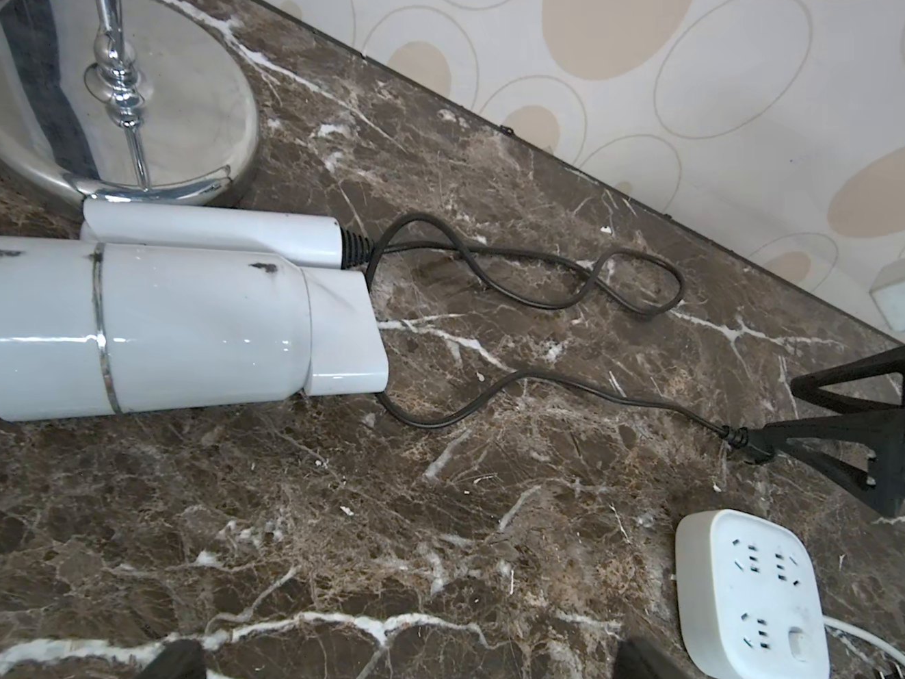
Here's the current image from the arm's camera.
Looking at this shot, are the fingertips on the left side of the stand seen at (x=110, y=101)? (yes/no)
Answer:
No.
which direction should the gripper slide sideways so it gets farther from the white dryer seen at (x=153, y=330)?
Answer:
Right.
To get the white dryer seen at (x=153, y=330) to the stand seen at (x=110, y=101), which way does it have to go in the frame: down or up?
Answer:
Up.
